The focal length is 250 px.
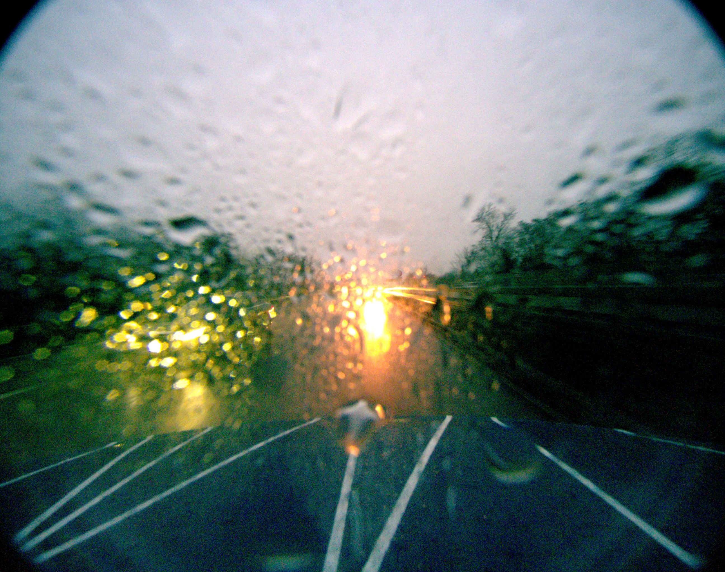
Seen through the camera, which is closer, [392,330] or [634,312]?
[634,312]

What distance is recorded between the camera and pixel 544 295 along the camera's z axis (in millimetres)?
25818

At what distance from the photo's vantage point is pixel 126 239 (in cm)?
1573

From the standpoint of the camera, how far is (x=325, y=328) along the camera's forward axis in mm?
10528

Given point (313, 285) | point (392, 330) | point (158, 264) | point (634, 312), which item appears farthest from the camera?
point (313, 285)

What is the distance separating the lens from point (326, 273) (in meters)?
65.8

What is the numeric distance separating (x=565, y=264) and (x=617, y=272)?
9665mm

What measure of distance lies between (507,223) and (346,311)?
4059 cm

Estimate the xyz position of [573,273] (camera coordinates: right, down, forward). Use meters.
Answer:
(19.66, -1.49, 23.90)

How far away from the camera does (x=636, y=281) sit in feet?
60.0

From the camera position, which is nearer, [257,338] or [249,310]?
[249,310]

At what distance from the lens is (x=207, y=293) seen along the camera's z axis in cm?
2064

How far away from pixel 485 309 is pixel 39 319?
16.9 metres

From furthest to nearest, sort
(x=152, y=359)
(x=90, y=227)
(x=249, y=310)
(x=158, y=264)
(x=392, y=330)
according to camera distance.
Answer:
(x=158, y=264) > (x=90, y=227) > (x=392, y=330) > (x=249, y=310) > (x=152, y=359)

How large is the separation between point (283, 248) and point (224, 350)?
38.4m

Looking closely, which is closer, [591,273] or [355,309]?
[355,309]

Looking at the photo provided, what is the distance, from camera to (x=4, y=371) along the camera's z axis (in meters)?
5.81

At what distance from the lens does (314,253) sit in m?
63.4

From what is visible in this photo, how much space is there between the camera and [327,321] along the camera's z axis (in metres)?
12.4

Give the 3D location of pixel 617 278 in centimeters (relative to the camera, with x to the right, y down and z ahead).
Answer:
(1956, -76, 1966)

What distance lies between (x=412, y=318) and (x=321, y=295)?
128ft

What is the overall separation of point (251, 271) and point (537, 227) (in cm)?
3903

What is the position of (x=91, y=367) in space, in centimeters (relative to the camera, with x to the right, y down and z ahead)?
(-639, 186, 597)
